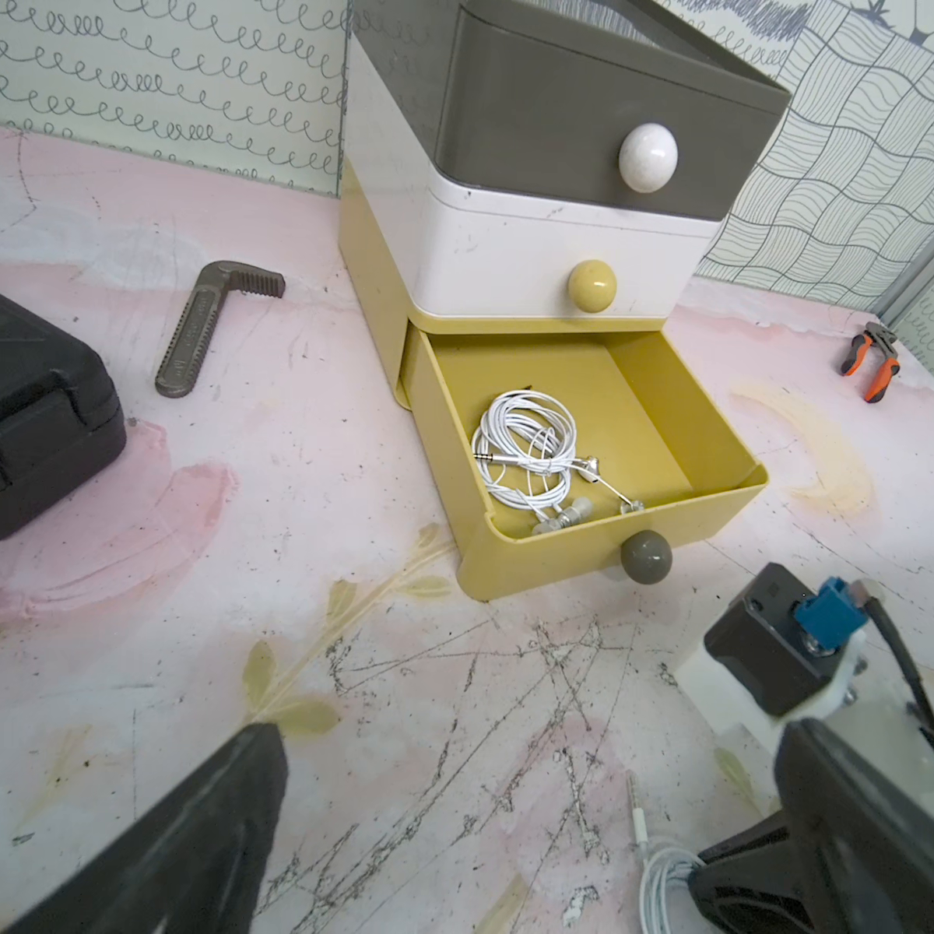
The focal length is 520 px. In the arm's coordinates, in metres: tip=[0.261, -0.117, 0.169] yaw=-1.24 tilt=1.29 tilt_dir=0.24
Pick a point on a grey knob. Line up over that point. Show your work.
Grey knob: pixel (647, 549)
Spot straight below the gripper: (412, 900)
Error right in the image ≈ 0.101 m
Error up in the image ≈ 0.142 m
Image right, in the arm's axes = (cos(yaw), sin(yaw)) = (cos(-1.24), sin(-1.24)) = (0.325, -0.946)
Image up, in the arm's axes = (-sin(yaw), cos(yaw)) = (0.946, 0.325)
Move = error right · image right + error up · image up = 0.101 · (0.325, -0.946) + 0.142 · (0.946, 0.325) = (0.167, -0.049) m
New position = tip + move = (0.261, -0.117) + (0.167, -0.049) = (0.428, -0.166) m
Distance to move = √(0.167² + (-0.049)²) = 0.174 m
Lined up before the move (within 0.02 m)? 0.174 ≥ 0.02, so no
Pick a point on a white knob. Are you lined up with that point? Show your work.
White knob: pixel (647, 153)
Spot straight below the gripper: (412, 900)
Error right in the image ≈ 0.046 m
Error up in the image ≈ 0.243 m
Image right, in the arm's axes = (cos(yaw), sin(yaw)) = (cos(-1.24), sin(-1.24)) = (0.325, -0.946)
Image up, in the arm's axes = (-sin(yaw), cos(yaw)) = (0.946, 0.325)
Move = error right · image right + error up · image up = 0.046 · (0.325, -0.946) + 0.243 · (0.946, 0.325) = (0.245, 0.035) m
New position = tip + move = (0.261, -0.117) + (0.245, 0.035) = (0.506, -0.082) m
Distance to move = √(0.245² + 0.035²) = 0.247 m
Lined up (within 0.02 m)? 0.247 ≥ 0.02, so no
